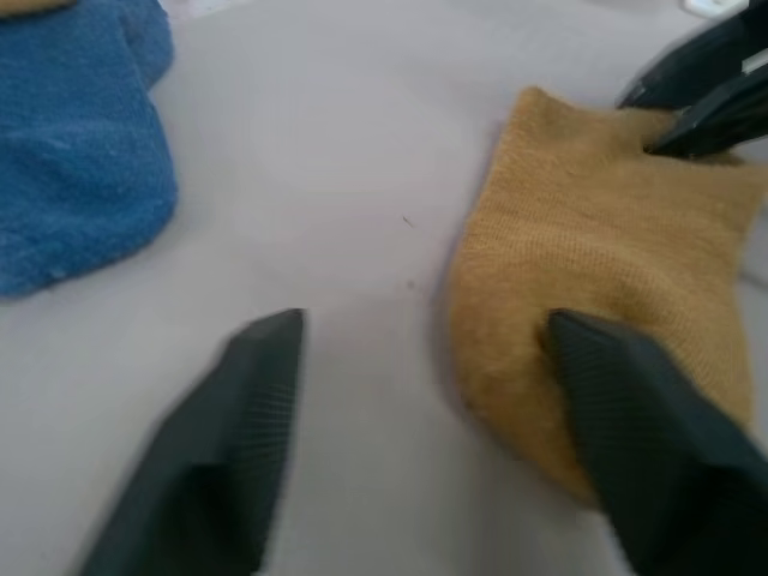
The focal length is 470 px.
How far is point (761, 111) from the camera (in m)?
0.159
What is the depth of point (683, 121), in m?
0.171
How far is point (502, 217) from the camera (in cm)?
13.5
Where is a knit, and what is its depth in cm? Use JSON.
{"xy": [591, 225], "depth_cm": 13.8}
